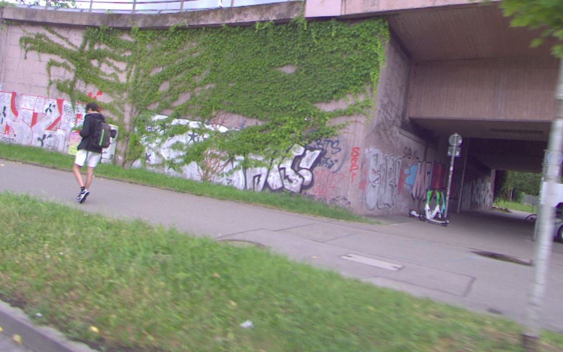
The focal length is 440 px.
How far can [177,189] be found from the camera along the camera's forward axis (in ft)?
42.0

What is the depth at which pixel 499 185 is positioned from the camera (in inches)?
1498

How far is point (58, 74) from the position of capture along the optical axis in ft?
60.2

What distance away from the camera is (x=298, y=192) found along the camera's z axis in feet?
44.3

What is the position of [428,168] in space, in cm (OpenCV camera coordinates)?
(633, -32, 1872)

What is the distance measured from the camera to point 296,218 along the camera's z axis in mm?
10652

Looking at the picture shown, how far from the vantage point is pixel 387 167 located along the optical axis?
1432 cm

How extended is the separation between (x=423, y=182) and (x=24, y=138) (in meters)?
16.6

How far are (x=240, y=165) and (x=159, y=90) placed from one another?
460 cm

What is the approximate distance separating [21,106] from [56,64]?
2294 mm

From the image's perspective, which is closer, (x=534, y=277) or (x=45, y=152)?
(x=534, y=277)

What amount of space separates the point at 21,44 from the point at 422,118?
1643cm

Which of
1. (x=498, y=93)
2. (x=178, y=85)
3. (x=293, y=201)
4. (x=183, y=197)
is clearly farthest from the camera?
(x=178, y=85)

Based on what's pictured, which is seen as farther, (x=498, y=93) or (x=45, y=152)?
(x=45, y=152)

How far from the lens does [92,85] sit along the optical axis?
1794 centimetres

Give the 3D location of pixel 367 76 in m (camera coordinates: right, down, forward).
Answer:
(2.46, -2.74, 12.44)

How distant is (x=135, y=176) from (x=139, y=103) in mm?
4377

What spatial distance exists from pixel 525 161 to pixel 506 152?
239cm

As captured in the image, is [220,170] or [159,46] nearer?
[220,170]

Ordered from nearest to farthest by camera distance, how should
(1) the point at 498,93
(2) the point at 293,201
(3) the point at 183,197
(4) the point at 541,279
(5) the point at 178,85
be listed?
(4) the point at 541,279, (3) the point at 183,197, (2) the point at 293,201, (1) the point at 498,93, (5) the point at 178,85

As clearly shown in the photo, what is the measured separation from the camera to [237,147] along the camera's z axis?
14.7m

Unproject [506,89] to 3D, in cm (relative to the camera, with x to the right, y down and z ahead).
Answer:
(727, -268, 1390)

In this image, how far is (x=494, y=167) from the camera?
110 feet
